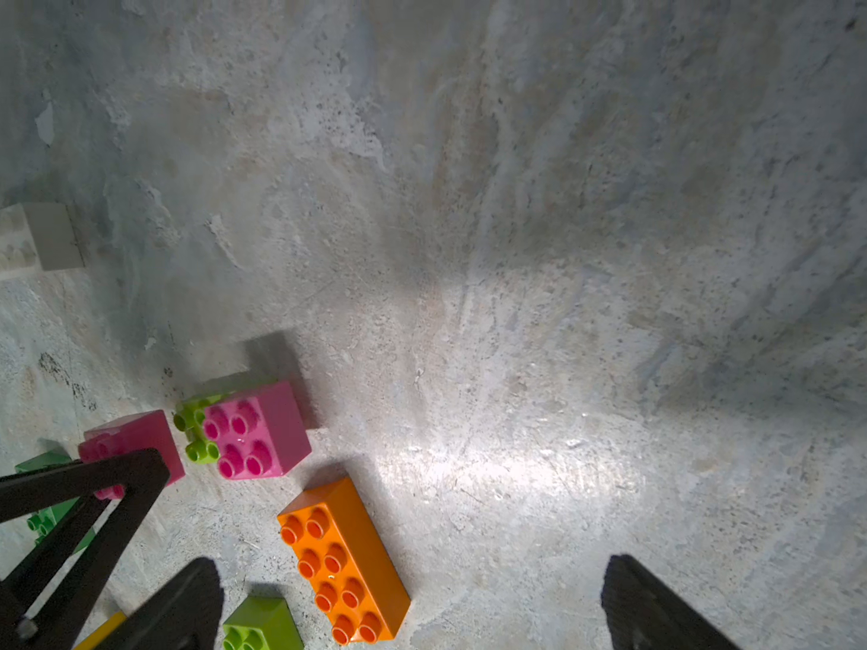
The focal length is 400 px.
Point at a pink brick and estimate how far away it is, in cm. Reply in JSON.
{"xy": [254, 426], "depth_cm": 15.6}
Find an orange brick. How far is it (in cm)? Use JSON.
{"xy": [330, 532], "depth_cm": 17.1}
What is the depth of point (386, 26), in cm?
13.3
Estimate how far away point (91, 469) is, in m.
0.151
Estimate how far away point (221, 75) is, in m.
0.161
